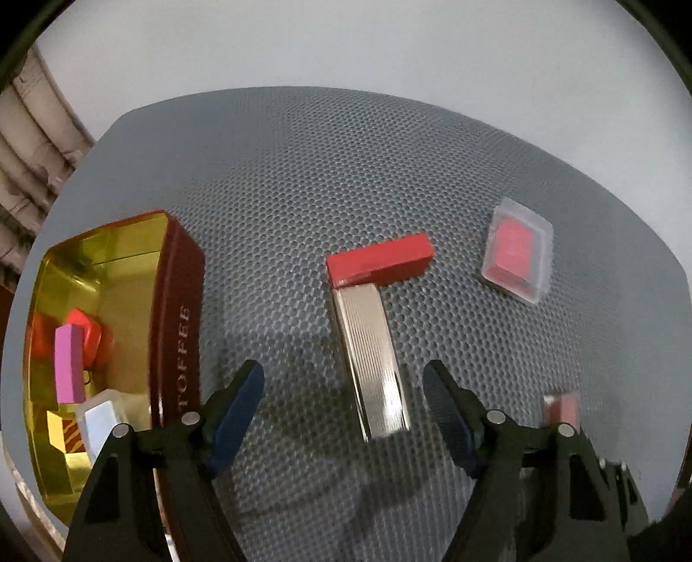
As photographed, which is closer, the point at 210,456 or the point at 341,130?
the point at 210,456

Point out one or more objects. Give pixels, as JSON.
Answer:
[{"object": "red insert", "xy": [517, 255]}, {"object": "red block", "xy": [381, 260]}, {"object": "open dark-red toffee tin", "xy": [177, 324]}, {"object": "pink block", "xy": [69, 363]}, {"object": "clear box", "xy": [102, 422]}, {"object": "ribbed gold case", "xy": [374, 361]}]

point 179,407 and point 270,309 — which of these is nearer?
point 179,407

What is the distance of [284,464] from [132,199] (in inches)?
11.05

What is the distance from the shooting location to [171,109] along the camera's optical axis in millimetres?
260

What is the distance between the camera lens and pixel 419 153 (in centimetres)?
21.4

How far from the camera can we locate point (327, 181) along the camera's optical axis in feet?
0.644

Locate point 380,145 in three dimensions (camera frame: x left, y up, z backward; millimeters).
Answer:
(-34, 137, -216)

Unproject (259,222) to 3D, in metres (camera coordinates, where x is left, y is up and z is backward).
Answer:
(0.062, 0.052, -0.182)

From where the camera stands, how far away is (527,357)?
15.0 centimetres

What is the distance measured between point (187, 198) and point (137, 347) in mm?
133

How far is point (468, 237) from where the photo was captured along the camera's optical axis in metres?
0.181

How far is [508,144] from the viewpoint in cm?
23.3

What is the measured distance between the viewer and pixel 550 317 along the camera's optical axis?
16.0 centimetres

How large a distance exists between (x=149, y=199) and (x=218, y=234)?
11.0 centimetres

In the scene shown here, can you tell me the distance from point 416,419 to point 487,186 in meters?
0.206

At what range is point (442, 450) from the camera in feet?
0.432

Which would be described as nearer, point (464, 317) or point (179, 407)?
point (179, 407)
